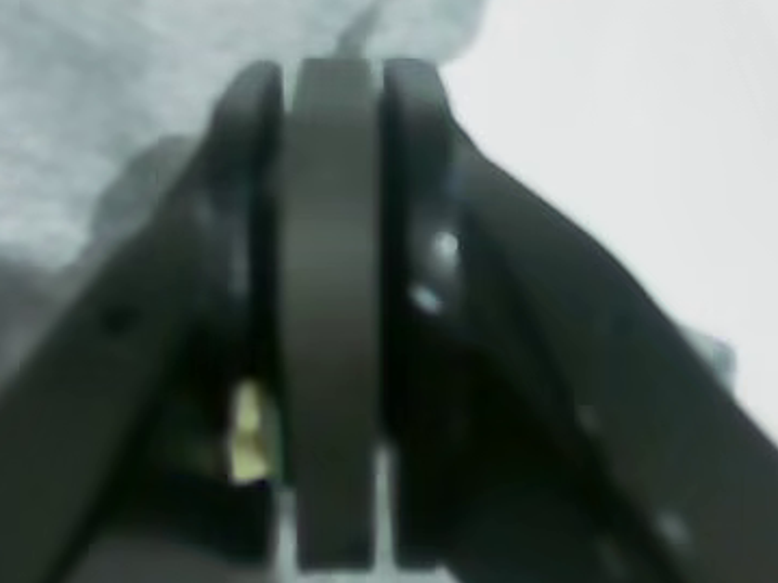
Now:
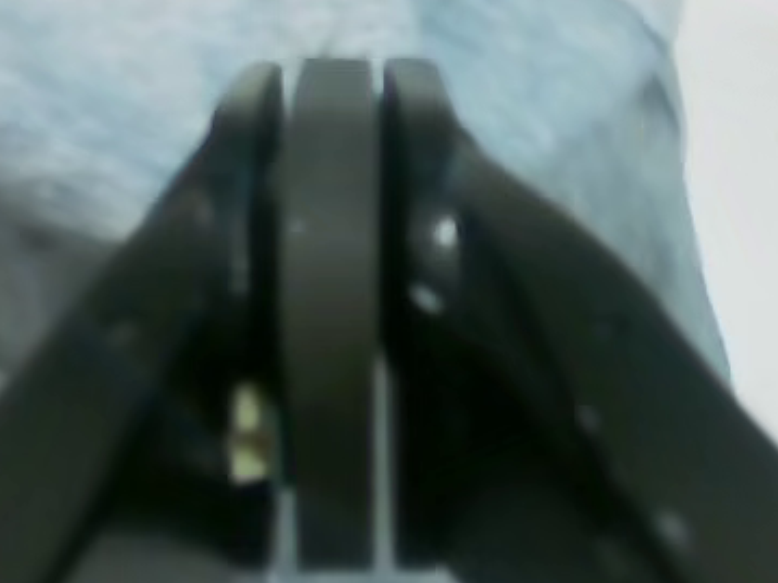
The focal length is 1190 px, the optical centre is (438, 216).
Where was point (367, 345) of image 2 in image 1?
on the gripper
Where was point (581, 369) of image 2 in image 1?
on the gripper
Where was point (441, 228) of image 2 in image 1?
on the gripper
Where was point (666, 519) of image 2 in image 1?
on the gripper
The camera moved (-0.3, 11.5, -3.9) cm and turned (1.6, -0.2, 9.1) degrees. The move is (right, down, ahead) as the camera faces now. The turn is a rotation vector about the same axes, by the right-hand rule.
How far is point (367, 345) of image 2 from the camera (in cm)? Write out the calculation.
Same point in image 1: it moves with the camera, so can't triangulate
Estimated depth ≈ 9.4 cm
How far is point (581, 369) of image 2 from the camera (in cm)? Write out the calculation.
Same point in image 1: it moves with the camera, so can't triangulate
Estimated depth ≈ 7.7 cm
